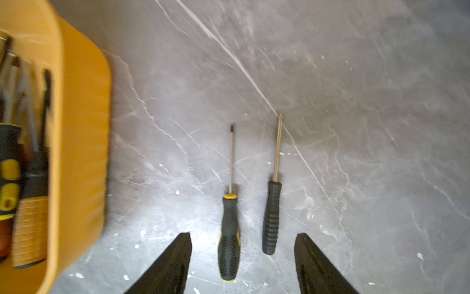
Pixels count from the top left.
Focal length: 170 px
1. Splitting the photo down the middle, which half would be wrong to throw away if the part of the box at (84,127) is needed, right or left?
left
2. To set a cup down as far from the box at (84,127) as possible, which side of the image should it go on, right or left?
right
